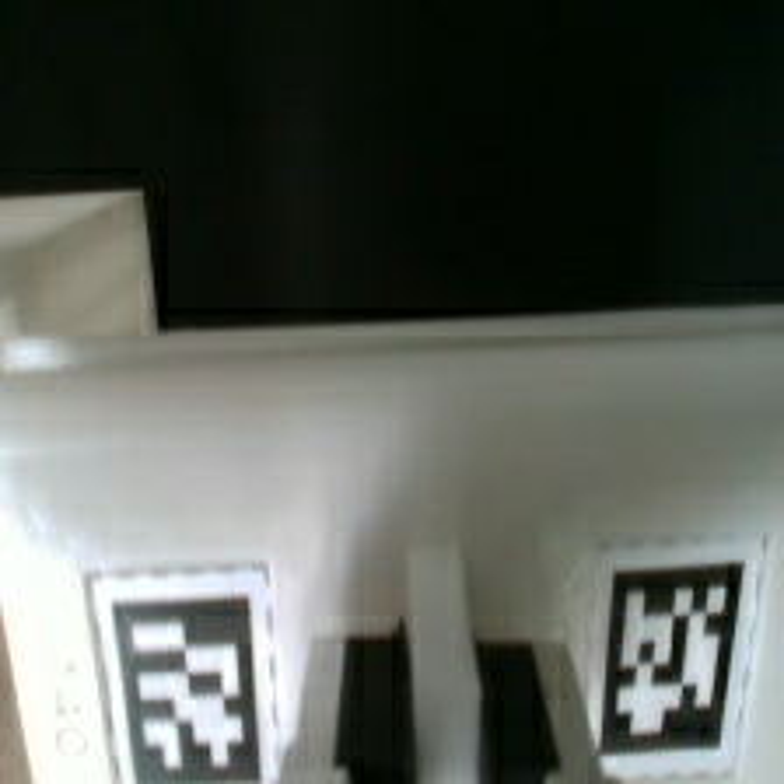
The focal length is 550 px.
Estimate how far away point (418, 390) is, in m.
0.08
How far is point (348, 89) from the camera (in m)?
0.12
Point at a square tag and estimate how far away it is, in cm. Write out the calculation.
Position in the image: (190, 666)
Endpoints: (107, 682), (271, 674)
Span in pixels = √((271 - 107)² + (682 - 674)²) = 164 px
True span ≈ 2.5 cm
Depth = focal length · true span / span in pixels = 550 · 2.5 / 164 = 8.4 cm
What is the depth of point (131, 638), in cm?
8.2
